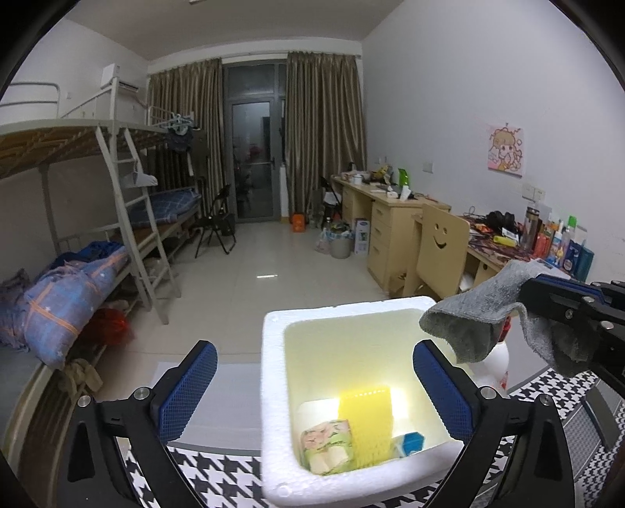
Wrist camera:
> How much distance lies between the smiley-face chair @ (x=441, y=250) and the white foam box @ (x=273, y=390), point to point? (in m) Roughly is fine. Reply in plain English.
roughly 1.11 meters
> Which of these two is further from the camera: the white foam box @ (x=273, y=390), the floral tissue pack @ (x=326, y=446)? Reply in plain English.
The floral tissue pack is more distant.
> At what distance from the camera does the smiley-face chair @ (x=441, y=250) appear? (in m) Roughly is fine. Reply in plain English.
It's 1.04 meters away.
> Looking at this photo, is the point at (x=352, y=273) farther from the camera than the point at (x=219, y=366)? (yes/no)
Yes
> I need to know: is the point at (x=463, y=378) over 0.13 meters from the camera? (yes/no)
No
> whether the point at (x=112, y=252) is farther from the viewer than the point at (x=410, y=371)
(yes/no)
Yes
> depth of the point at (x=229, y=72)
(in m) Roughly is fine. Reply in plain English.
It's roughly 2.55 meters from the lens.
